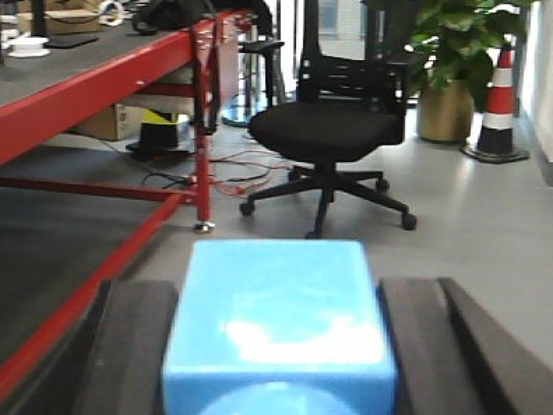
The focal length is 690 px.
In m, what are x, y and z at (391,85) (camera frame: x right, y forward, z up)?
(0.444, 2.614, 0.468)

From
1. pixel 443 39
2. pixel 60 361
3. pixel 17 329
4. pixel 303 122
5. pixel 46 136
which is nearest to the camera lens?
pixel 60 361

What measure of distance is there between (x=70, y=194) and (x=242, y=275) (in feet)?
9.36

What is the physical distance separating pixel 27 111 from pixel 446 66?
218.4 cm

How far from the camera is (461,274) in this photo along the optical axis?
2.25 metres

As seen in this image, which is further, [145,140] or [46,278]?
[145,140]

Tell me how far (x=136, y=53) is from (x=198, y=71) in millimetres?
433

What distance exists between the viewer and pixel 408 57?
7.651 ft

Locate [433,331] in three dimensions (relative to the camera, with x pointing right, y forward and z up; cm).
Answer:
(2.3, 10.2, -1.8)

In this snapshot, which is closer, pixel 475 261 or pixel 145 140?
pixel 475 261

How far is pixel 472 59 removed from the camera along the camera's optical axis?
3078 millimetres

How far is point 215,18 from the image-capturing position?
245.2cm

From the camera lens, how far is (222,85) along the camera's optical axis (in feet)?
8.31

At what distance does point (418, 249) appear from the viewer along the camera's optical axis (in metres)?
2.40

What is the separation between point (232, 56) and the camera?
2.60 meters

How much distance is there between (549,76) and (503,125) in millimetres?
311

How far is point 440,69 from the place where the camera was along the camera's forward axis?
10.254 feet

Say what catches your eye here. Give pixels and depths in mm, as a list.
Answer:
- blue block (279, 312): 95 mm
